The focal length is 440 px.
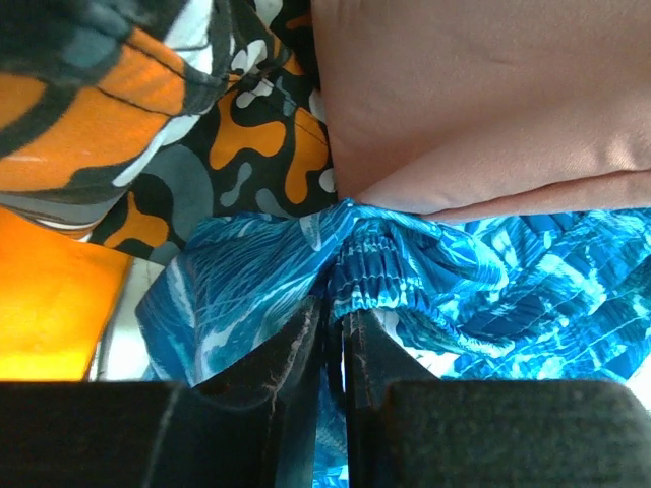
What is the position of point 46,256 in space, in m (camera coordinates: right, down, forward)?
(-0.121, 0.006, 0.198)

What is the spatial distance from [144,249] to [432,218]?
0.131 metres

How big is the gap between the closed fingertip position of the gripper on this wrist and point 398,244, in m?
0.030

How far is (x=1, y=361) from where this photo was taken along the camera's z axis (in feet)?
0.623

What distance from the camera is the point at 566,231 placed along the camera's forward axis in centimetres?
25.5

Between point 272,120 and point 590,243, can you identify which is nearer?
point 272,120

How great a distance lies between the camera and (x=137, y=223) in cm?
20.0

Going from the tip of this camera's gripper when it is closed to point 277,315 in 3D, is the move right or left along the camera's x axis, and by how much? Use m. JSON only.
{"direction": "left", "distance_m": 0.019}

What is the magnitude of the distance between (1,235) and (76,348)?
56 millimetres

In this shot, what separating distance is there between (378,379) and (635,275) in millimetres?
271

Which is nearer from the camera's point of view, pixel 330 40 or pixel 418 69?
pixel 418 69

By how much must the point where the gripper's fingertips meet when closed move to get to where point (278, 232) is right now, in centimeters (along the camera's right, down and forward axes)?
(-2.2, -2.5, 2.0)

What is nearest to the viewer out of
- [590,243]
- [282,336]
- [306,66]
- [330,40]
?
[282,336]

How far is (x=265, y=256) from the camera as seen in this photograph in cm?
16.0

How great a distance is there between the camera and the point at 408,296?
0.452ft

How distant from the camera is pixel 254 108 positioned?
0.214 meters

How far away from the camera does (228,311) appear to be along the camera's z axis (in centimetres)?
15.2

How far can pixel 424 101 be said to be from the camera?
0.455 feet

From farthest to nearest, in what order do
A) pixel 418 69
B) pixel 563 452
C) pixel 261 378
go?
pixel 418 69 → pixel 261 378 → pixel 563 452

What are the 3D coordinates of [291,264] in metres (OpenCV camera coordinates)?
(-0.011, 0.007, 0.149)

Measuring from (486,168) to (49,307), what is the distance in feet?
0.613

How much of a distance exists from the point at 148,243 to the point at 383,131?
0.118 meters

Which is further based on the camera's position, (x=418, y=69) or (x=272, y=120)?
(x=272, y=120)

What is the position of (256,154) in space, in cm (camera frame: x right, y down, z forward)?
(-3.3, -4.4, 22.1)

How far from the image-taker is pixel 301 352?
9.7 centimetres

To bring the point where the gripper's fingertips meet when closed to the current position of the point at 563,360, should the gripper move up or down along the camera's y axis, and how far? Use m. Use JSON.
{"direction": "down", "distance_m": 0.050}
